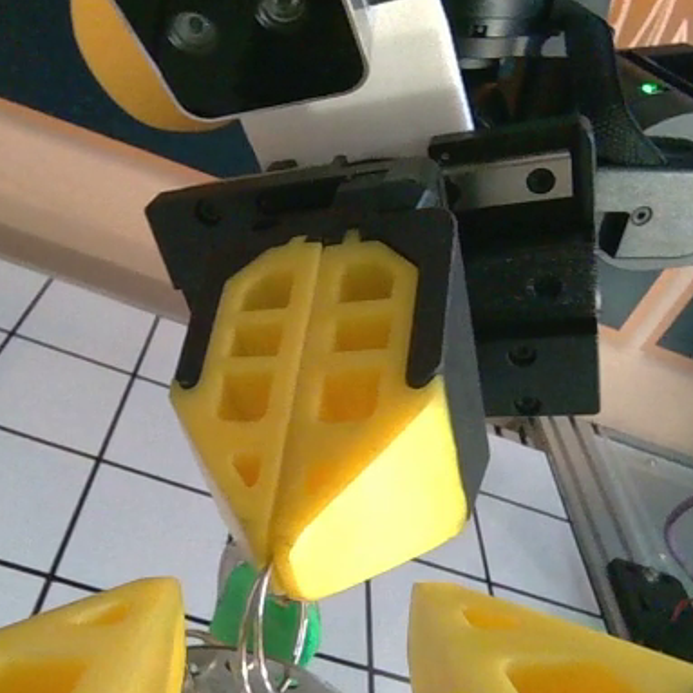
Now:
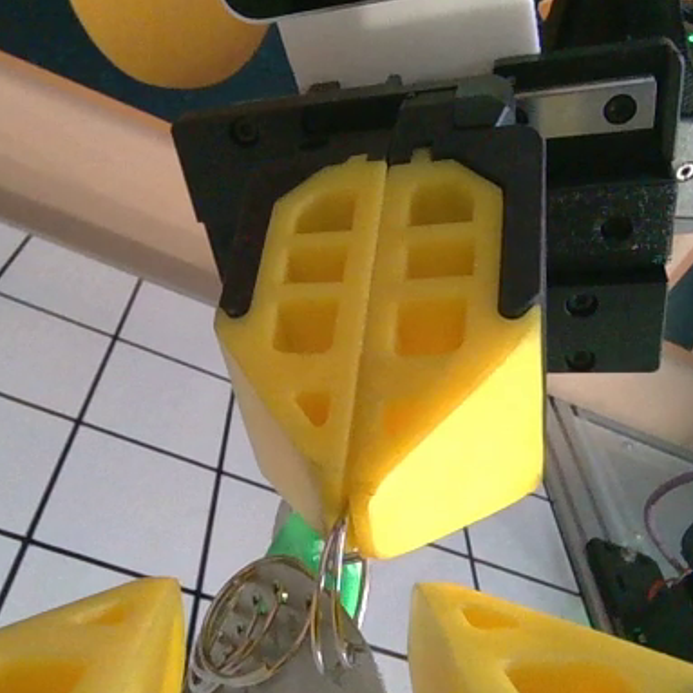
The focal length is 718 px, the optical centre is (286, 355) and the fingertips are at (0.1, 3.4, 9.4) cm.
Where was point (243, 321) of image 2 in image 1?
[193, 391]
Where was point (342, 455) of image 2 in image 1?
[268, 511]
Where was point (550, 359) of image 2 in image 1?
[492, 406]
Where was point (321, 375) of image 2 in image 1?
[255, 440]
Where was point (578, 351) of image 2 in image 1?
[524, 397]
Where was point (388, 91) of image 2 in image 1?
[330, 173]
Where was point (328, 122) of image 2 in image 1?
[279, 202]
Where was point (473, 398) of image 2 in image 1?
[378, 461]
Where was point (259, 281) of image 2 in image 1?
[208, 355]
